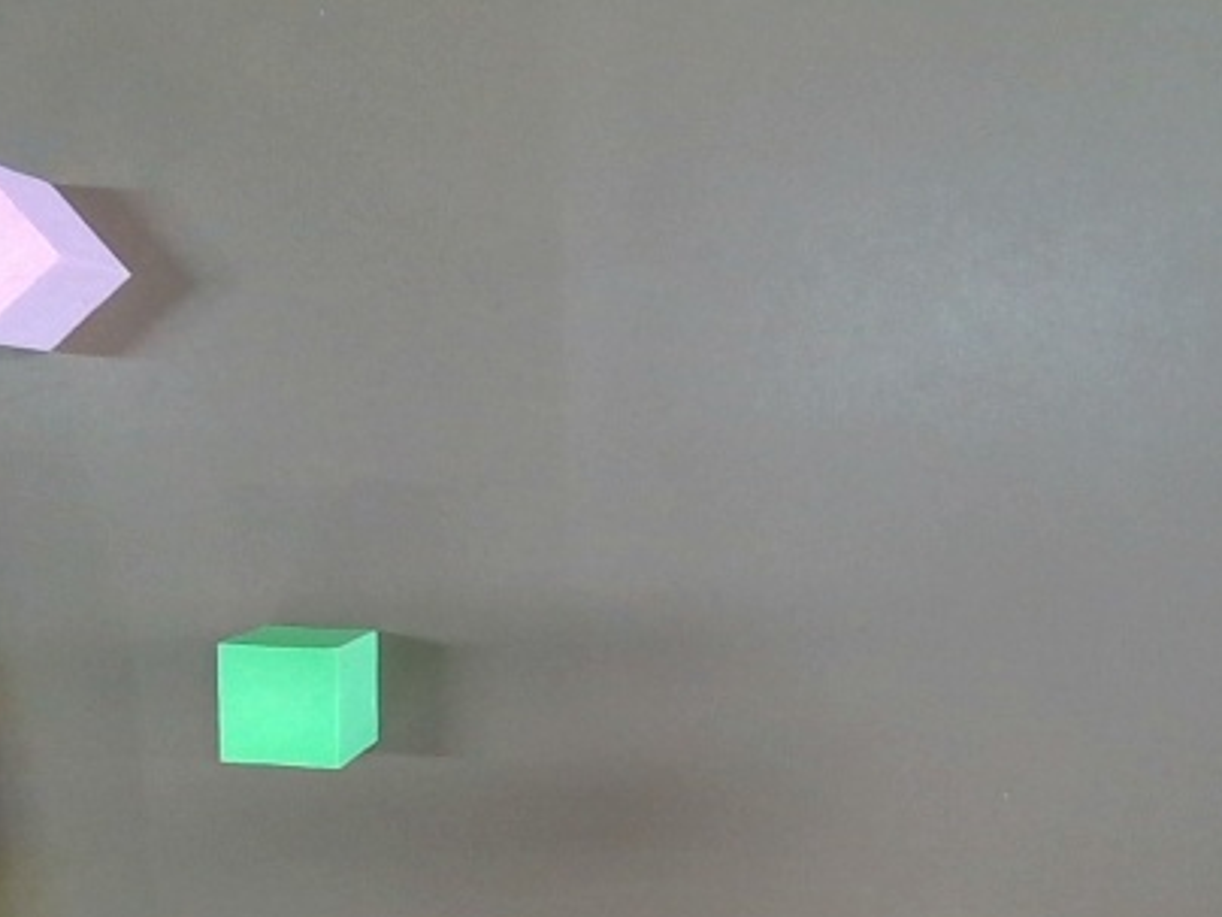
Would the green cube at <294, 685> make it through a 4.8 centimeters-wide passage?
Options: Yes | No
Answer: No
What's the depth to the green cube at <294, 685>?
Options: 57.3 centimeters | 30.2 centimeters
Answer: 57.3 centimeters
